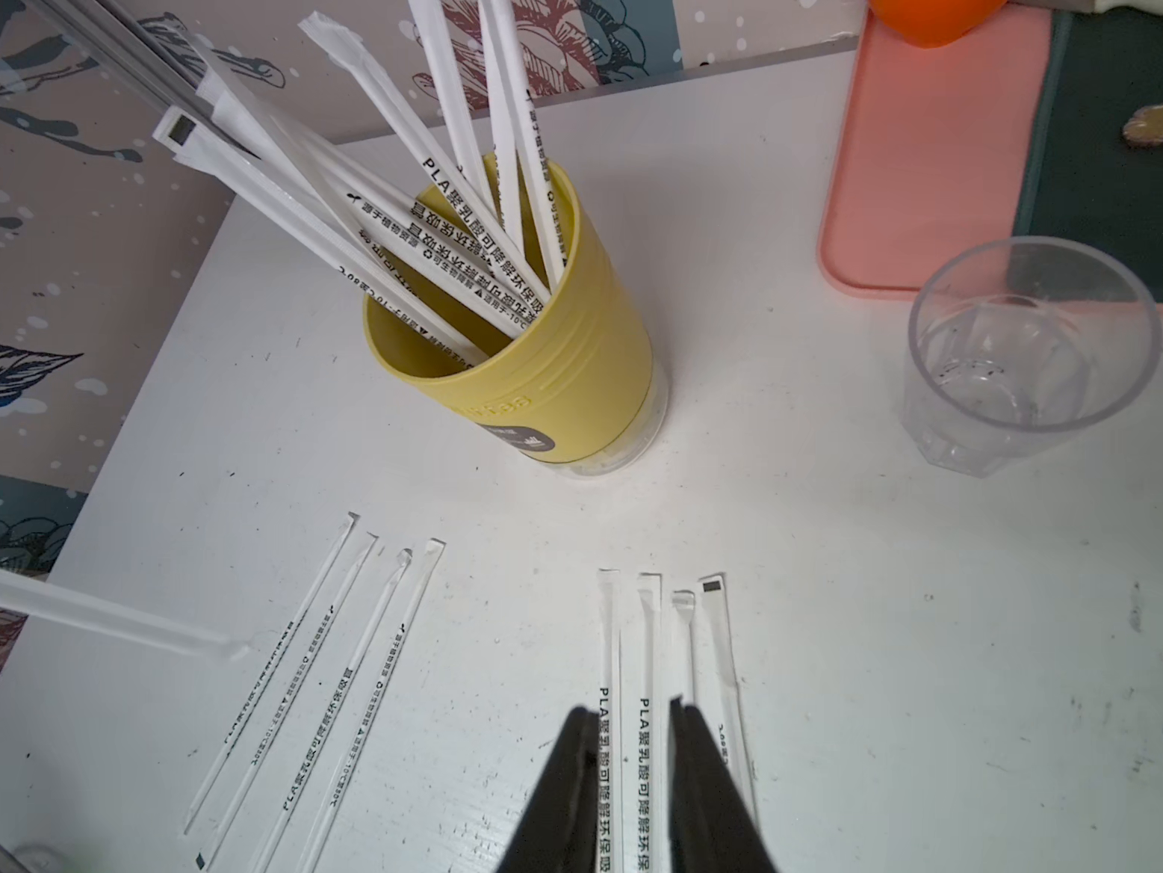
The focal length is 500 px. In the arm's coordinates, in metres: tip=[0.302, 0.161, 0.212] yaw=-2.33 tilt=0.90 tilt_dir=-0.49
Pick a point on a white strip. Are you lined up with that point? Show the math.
White strip: at (293, 624)
Spot straight below the gripper: (748, 691)
Error right in the image ≈ -0.348 m
Error up in the image ≈ 0.037 m
Image right, in the arm's axes = (cos(yaw), sin(yaw)) = (cos(-2.33), sin(-2.33)) = (-0.688, -0.725)
Image up, in the arm's axes = (-sin(yaw), cos(yaw)) = (0.725, -0.688)
Move = error right · image right + error up · image up = -0.348 · (-0.688, -0.725) + 0.037 · (0.725, -0.688) = (0.266, 0.227) m
New position = tip + move = (0.302, 0.161) + (0.266, 0.227) = (0.568, 0.388) m
Distance to move = √(0.266² + 0.227²) = 0.350 m
Lined up (within 0.02 m)? 0.350 ≥ 0.02, so no
